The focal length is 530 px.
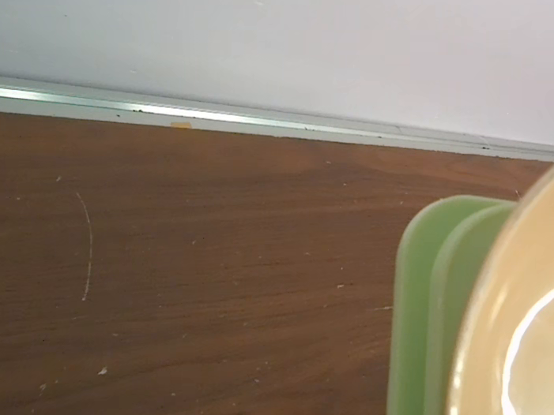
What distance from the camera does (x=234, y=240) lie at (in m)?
0.380

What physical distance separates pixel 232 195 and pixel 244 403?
14.0 cm

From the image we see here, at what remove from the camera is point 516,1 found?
1.405ft

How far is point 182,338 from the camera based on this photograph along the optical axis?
12.96 inches

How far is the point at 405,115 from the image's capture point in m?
0.519

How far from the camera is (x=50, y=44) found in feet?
1.287

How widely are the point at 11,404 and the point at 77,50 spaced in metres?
0.210

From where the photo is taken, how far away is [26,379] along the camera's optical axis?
29.7cm

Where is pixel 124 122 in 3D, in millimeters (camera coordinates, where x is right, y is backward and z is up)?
(-97, -415, 55)

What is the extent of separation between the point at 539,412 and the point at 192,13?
0.342 meters

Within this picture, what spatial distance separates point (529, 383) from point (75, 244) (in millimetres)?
283

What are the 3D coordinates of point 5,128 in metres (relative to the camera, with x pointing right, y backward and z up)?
(-0.151, -0.377, 0.045)

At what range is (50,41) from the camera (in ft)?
1.278

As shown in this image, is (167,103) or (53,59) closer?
(53,59)

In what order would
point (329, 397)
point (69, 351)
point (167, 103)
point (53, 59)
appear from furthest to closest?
point (167, 103), point (53, 59), point (329, 397), point (69, 351)

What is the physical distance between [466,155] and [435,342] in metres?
0.478

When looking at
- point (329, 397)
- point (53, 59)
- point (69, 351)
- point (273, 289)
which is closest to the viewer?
point (69, 351)

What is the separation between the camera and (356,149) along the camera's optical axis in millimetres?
481

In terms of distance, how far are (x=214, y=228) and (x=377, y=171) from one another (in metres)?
0.162

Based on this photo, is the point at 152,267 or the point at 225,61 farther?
the point at 225,61

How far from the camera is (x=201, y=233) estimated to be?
0.376m

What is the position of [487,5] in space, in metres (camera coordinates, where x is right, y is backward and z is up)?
(0.180, -0.427, 0.164)

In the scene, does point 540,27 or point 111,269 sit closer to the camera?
point 111,269
